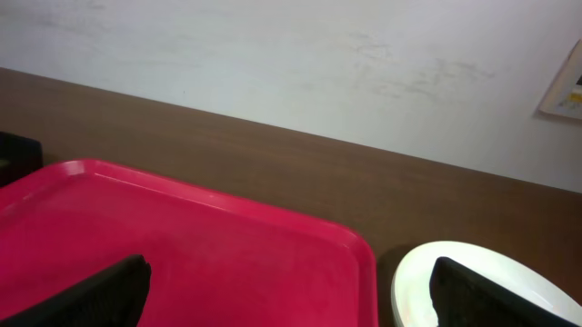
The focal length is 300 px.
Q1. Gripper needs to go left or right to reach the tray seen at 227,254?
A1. Hmm, left.

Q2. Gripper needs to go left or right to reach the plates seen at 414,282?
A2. Hmm, right.

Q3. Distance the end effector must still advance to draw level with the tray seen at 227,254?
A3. Around 16.8cm forward.

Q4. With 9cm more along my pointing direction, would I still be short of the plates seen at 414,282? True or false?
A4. True.

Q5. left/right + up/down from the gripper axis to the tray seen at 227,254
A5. You'd move 6.5cm left and 14.5cm down.

